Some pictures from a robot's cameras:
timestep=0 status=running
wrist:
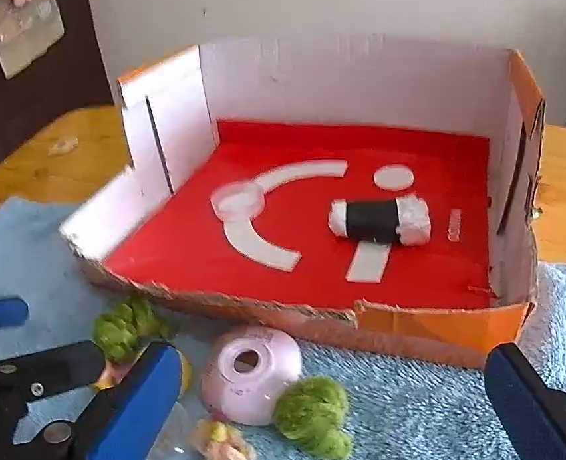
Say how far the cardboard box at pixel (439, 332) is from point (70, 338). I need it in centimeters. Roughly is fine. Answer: 20
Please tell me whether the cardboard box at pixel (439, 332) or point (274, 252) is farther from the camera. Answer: point (274, 252)
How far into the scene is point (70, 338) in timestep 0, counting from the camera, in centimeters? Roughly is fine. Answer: 22
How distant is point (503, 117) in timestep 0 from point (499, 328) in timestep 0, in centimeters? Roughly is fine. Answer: 19
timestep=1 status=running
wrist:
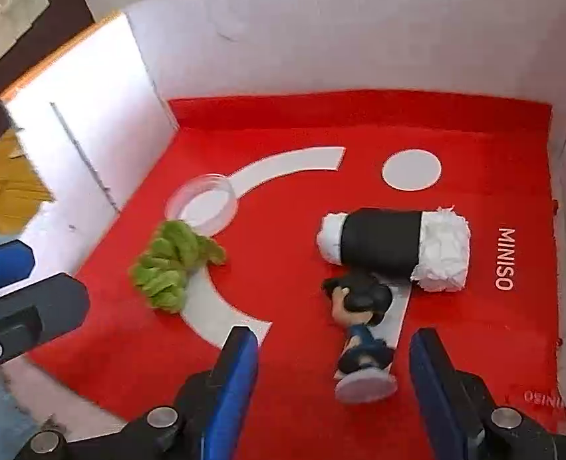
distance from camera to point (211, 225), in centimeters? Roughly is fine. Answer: 20
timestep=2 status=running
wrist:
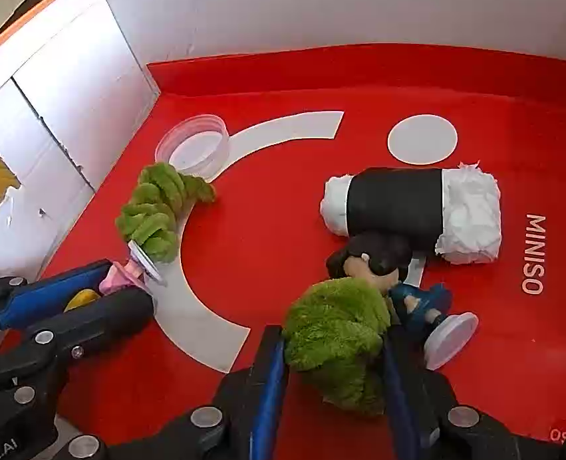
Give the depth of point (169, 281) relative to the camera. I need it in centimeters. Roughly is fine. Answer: 16
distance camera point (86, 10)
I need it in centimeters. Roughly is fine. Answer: 19
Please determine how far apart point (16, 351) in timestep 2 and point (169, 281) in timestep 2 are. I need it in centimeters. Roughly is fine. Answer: 7
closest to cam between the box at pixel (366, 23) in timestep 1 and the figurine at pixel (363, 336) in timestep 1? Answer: figurine
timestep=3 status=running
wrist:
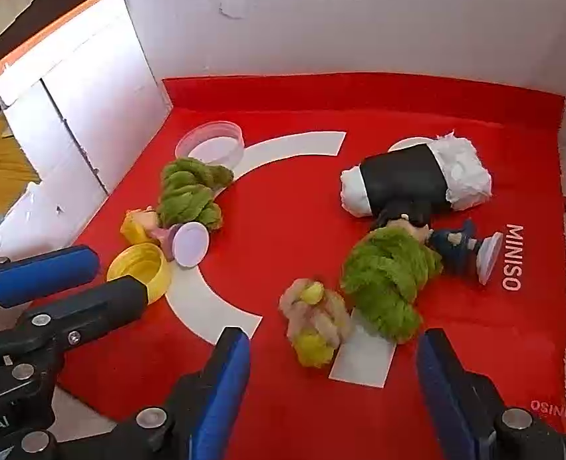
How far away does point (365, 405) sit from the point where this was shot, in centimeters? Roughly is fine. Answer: 12
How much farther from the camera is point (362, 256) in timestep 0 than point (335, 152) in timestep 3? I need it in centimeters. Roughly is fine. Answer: 4
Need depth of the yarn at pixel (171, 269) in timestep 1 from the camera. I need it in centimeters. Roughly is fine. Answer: 17
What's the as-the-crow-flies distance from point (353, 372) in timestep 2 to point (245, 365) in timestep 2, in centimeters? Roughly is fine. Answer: 4
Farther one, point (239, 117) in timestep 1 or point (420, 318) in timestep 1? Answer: point (239, 117) in timestep 1
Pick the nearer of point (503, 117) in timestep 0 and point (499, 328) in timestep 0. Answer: point (499, 328) in timestep 0
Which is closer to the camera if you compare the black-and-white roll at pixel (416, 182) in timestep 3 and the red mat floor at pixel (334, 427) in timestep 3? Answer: red mat floor
